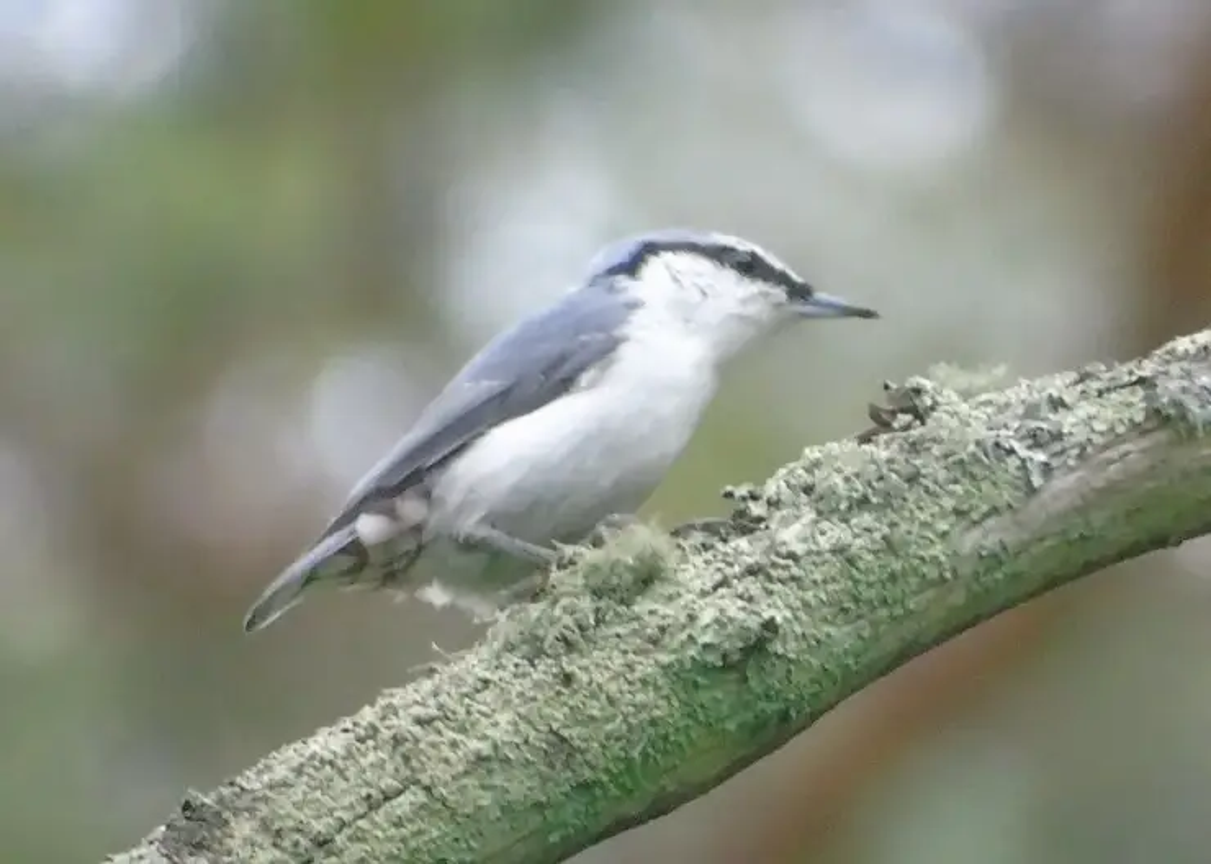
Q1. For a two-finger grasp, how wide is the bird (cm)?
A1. I'd say 3.9 centimetres.

